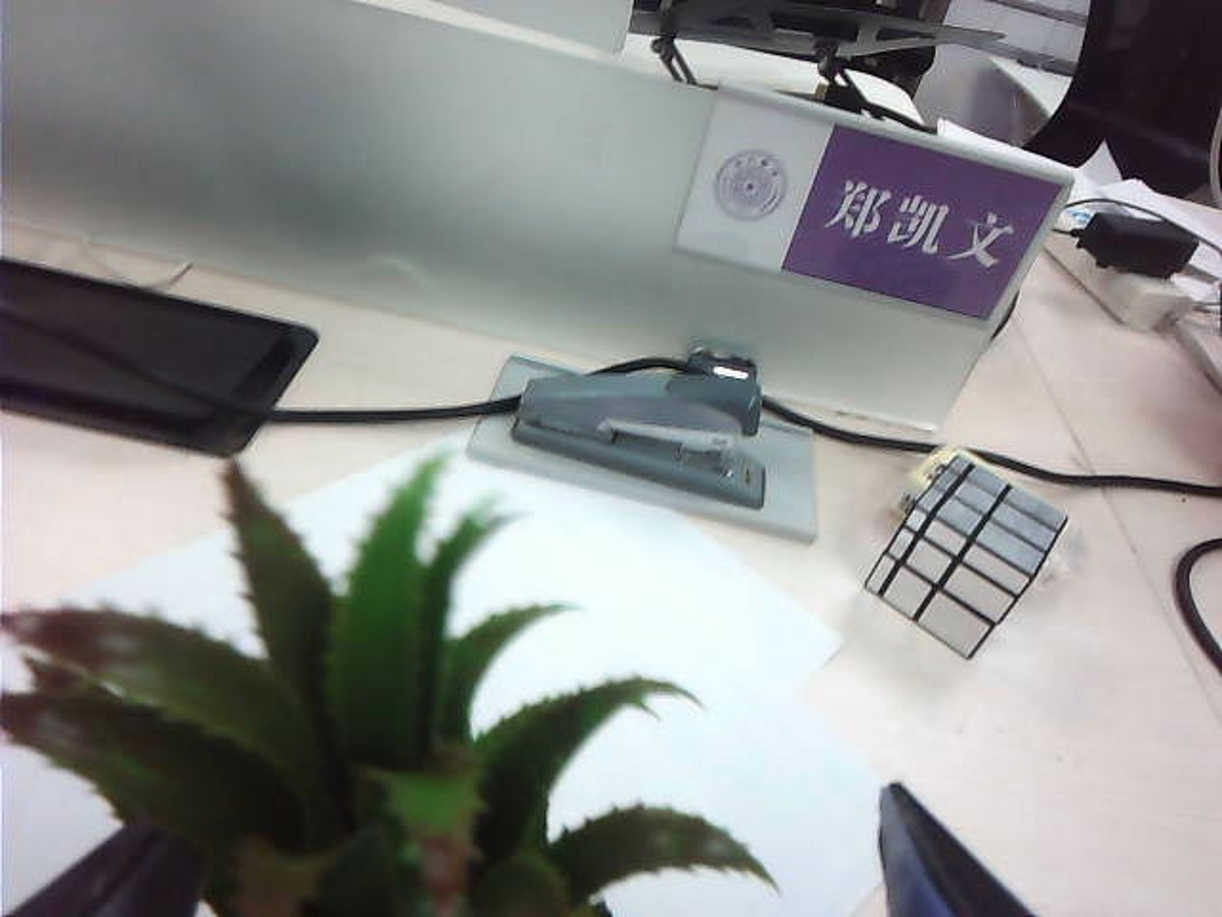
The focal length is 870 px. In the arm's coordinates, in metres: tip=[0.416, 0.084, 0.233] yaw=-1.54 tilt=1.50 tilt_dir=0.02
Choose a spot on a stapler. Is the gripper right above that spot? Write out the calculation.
Stapler: pixel (673, 430)
Spot straight below the gripper: below the picture
Error right in the picture: about 0.056 m
Error up in the picture: about 0.304 m
Picture right, in the arm's axes = (cos(yaw), sin(yaw)) = (cos(-1.54), sin(-1.54)) = (0.031, -1.000)
Picture up, in the arm's axes = (-sin(yaw), cos(yaw)) = (1.000, 0.031)
Move = error right * picture right + error up * picture up = 0.056 * (0.031, -1.000) + 0.304 * (1.000, 0.031) = (0.306, -0.047) m
New position = tip + move = (0.416, 0.084) + (0.306, -0.047) = (0.722, 0.037) m
Length of the move = sqrt(0.306^2 + (-0.047)^2) = 0.310 m
Lined up (within 0.02 m)? 0.310 >= 0.02, so no
